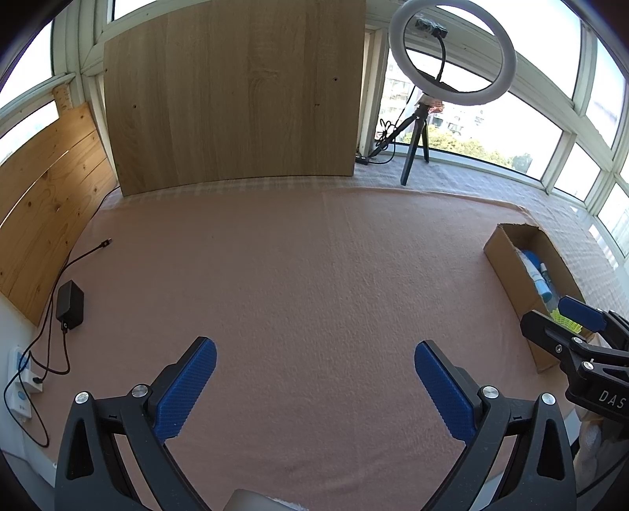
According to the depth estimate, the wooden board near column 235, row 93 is 14 in from the camera.
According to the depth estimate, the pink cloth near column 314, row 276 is 13 in from the camera.
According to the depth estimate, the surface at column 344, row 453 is 7 in from the camera.
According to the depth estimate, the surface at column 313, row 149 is 17 in from the camera.
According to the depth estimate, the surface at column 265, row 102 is 14 in from the camera.
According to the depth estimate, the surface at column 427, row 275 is 13 in from the camera.
